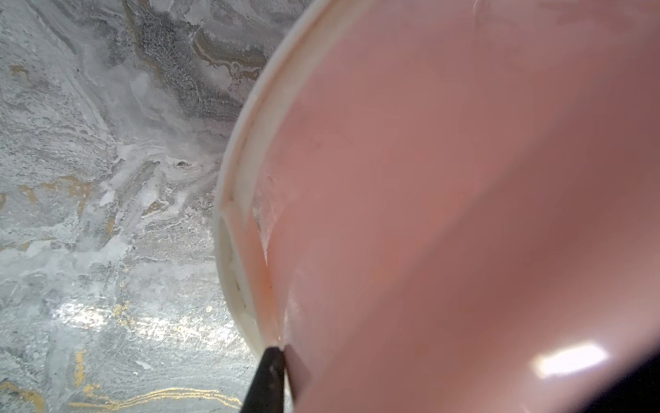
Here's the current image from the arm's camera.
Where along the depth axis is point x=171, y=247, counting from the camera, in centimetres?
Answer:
Roughly 20.7 cm.
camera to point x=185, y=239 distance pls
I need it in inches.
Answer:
It's about 8.3 in away.
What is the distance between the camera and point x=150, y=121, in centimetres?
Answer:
Close to 19.4 cm.
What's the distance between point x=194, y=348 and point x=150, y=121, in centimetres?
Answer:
Roughly 15.0 cm.
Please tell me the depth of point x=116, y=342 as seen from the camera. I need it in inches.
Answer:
About 7.9 in.
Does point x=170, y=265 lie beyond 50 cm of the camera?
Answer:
No.
